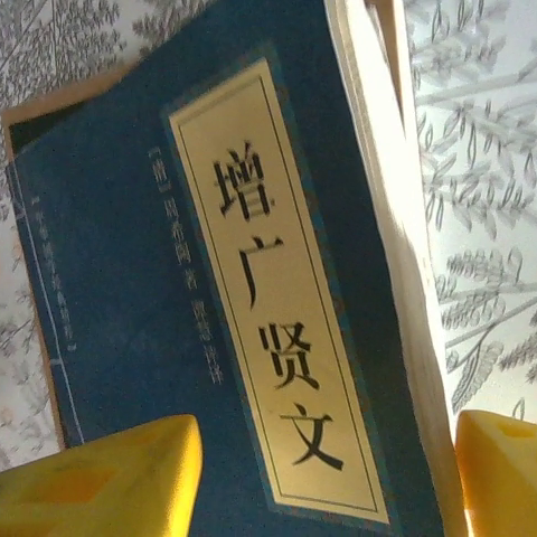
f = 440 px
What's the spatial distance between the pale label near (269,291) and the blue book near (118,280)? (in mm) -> 53
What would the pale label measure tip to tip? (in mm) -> 90
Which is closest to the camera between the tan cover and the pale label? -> pale label
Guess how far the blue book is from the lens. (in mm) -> 116
